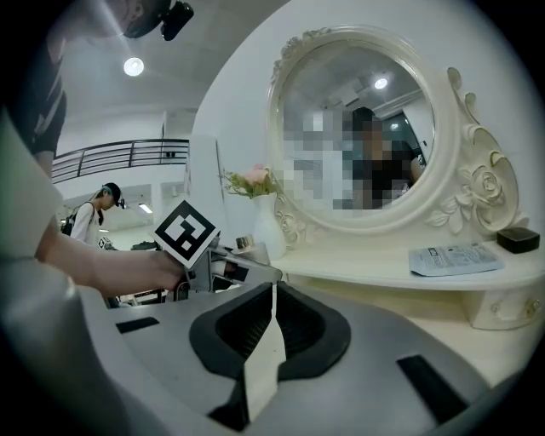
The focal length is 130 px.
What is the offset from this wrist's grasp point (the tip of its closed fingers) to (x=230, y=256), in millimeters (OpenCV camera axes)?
(-50, -2, 56)

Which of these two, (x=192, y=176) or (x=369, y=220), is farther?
(x=192, y=176)

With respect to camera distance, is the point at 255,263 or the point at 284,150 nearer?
the point at 255,263

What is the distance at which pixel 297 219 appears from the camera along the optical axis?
40.3 centimetres

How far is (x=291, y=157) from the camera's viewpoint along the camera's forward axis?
418 millimetres

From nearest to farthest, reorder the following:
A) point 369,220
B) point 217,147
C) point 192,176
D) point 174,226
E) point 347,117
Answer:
point 174,226 < point 369,220 < point 347,117 < point 192,176 < point 217,147

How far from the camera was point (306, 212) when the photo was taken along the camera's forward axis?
35.5 cm

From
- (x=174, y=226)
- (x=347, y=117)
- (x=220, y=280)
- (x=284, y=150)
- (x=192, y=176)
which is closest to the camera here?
(x=174, y=226)

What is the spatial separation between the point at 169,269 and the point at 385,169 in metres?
0.430

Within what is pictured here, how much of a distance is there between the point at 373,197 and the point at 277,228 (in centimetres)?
26.7

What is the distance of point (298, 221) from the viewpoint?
1.317 ft

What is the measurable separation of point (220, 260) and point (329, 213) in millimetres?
262

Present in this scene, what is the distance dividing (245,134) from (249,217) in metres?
0.483

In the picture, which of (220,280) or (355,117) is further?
(355,117)

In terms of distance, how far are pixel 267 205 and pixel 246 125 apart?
0.563 m

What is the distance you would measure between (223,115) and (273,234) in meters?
1.181

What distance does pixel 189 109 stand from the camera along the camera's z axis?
308.3 centimetres

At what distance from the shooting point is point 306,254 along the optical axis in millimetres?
352

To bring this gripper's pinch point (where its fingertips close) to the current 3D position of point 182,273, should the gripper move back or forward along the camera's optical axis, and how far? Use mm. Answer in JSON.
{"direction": "forward", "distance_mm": 36}

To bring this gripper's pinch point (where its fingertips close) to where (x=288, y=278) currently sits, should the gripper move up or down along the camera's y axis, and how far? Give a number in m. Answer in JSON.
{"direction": "down", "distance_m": 0.103}

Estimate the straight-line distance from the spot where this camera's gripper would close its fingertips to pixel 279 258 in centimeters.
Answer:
27.6

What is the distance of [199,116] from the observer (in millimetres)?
1825

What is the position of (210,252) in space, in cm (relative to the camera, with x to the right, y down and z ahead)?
(-7.4, 4.1, 14.2)

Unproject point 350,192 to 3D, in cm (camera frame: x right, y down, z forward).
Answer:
(19.2, -6.5, 28.9)

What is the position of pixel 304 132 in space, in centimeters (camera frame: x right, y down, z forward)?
(10.1, -27.9, 36.8)

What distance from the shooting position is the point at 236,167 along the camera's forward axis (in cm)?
78.2

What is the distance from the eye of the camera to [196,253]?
132 mm
